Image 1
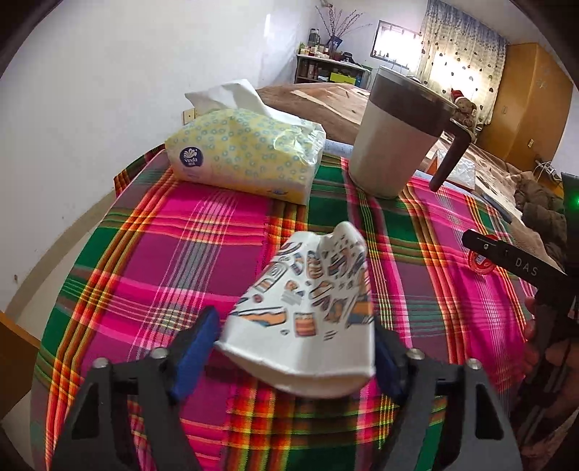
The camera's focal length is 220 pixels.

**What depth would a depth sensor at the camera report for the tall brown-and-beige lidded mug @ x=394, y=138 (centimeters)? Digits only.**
16.9

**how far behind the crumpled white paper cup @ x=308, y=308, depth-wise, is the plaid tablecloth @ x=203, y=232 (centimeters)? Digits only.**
5.7

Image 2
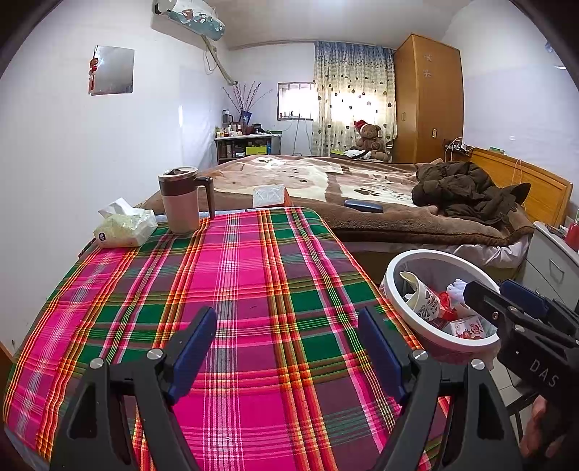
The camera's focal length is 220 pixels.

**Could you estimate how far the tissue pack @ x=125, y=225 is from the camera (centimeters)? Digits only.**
37.0

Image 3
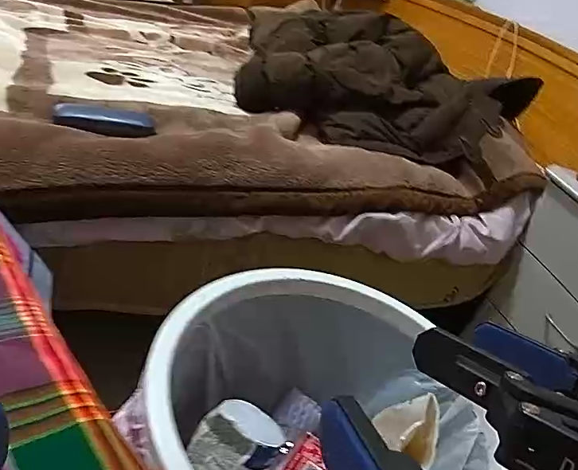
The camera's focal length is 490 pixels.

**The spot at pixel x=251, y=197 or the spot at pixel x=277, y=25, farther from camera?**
spot at pixel x=277, y=25

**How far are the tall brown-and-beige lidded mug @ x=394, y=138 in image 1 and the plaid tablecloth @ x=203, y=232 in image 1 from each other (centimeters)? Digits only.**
18.5

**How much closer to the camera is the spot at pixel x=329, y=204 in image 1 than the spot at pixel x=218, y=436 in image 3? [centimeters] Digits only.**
7.8

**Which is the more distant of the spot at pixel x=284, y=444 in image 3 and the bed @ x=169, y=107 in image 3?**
bed @ x=169, y=107 in image 3

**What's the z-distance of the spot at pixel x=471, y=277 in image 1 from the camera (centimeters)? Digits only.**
16.8

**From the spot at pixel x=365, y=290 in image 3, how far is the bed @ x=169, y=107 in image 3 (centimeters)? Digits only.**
53.4

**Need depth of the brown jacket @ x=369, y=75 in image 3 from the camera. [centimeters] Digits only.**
88.2

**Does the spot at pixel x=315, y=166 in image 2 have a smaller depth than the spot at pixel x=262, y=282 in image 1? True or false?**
false

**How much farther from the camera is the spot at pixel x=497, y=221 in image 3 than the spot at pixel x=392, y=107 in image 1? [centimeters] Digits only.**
70.0

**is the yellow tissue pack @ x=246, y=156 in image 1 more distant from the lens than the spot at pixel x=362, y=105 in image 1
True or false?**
false

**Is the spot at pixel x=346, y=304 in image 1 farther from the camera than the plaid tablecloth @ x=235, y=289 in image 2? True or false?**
false

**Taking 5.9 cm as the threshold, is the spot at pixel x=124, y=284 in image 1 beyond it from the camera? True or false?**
true

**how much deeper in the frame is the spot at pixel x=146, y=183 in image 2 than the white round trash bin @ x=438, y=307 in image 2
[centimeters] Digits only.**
112.2

